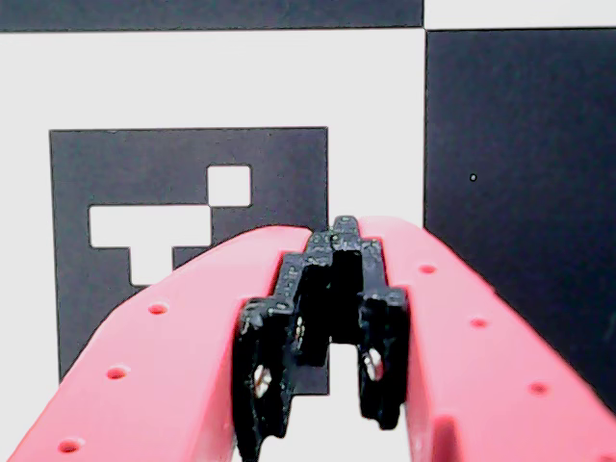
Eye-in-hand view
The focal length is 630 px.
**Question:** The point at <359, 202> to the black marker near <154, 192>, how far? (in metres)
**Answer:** 0.042

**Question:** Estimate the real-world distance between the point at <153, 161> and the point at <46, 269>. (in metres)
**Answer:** 0.033

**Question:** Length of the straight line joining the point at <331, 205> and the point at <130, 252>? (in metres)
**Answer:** 0.043

